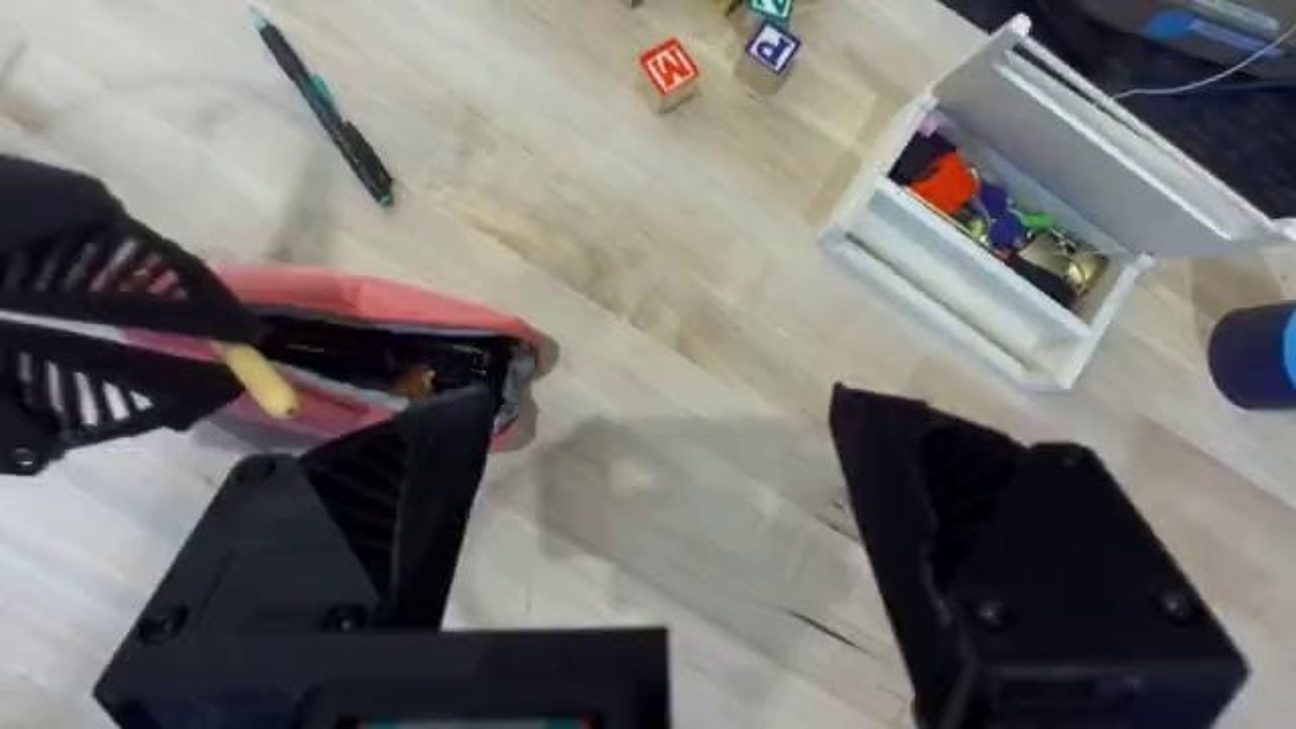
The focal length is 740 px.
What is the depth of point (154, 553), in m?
0.43
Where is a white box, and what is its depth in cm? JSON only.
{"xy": [1082, 163], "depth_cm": 42.5}
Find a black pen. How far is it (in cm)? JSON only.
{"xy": [349, 140], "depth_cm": 45.6}
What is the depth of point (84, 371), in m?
0.22
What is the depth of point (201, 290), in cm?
23.6
